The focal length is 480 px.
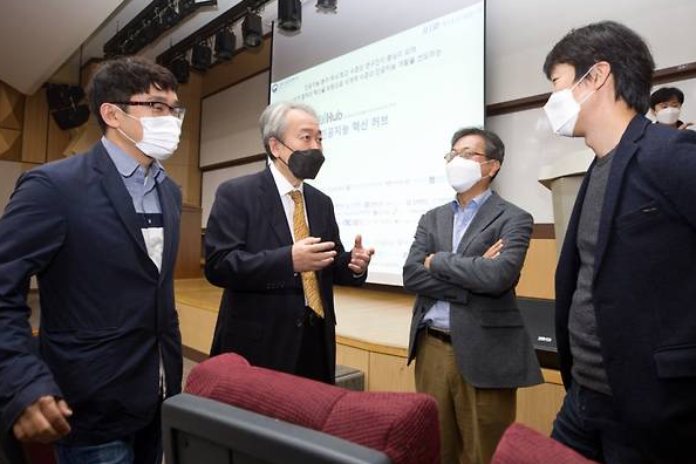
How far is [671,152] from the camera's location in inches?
34.5

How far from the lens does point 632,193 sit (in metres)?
0.93

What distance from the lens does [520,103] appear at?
3.36 m

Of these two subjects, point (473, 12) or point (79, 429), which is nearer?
point (79, 429)

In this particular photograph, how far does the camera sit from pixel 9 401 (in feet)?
2.87

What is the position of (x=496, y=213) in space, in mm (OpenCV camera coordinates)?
(525, -65, 1688)

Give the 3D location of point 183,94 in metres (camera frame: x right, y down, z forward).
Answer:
(-2.36, -1.98, 6.95)

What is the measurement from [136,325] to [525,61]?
3184 millimetres

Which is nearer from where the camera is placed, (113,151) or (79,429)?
(79,429)

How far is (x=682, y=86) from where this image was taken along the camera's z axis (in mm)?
2733

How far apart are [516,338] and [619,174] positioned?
791mm

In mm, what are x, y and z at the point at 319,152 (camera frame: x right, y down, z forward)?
(-95, -264, 1603)

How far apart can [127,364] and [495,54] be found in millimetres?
3318

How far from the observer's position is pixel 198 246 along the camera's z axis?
242 inches

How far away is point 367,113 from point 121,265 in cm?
293

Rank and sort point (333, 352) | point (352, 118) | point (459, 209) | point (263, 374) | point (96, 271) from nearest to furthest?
1. point (263, 374)
2. point (96, 271)
3. point (333, 352)
4. point (459, 209)
5. point (352, 118)

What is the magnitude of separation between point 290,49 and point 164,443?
4.53 meters

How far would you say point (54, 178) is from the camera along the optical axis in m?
1.05

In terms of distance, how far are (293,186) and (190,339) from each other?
2767 mm

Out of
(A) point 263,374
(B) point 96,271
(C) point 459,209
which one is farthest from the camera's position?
(C) point 459,209

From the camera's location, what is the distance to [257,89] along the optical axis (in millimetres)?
5976

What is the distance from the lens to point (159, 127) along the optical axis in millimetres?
1276

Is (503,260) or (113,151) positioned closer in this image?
(113,151)
